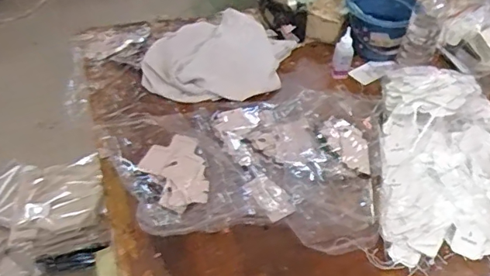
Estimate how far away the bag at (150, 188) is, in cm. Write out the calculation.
Opposite edges: (97, 121), (270, 221)
Real size ≈ 38.2 cm
Apparent size = √((270 - 97)² + (221 - 121)²) = 200 px
Focal length ≈ 500 px
Distance = focal length · real size / apparent size = 500 · 38.2 / 200 = 95.5 cm
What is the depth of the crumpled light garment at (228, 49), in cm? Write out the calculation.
Opposite edges: (144, 54), (295, 47)
Real size ≈ 36.8 cm
Apparent size = √((295 - 144)² + (54 - 47)²) = 151 px
Distance = focal length · real size / apparent size = 500 · 36.8 / 151 = 121.9 cm
